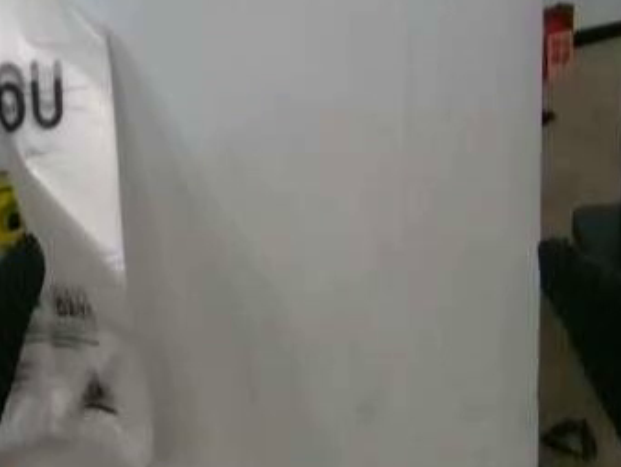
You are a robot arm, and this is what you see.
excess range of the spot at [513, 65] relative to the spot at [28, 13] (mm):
105
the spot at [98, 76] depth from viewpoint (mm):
464
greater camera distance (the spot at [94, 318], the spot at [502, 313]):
spot at [502, 313]
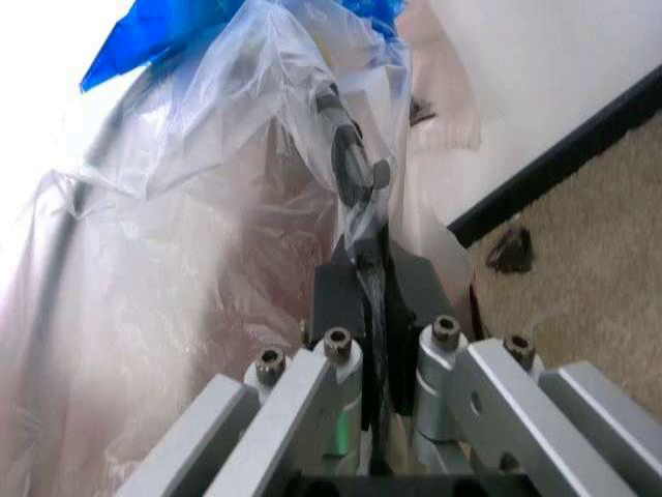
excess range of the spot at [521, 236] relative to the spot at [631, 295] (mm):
109
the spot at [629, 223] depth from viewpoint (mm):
399
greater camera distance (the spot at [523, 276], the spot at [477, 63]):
spot at [523, 276]
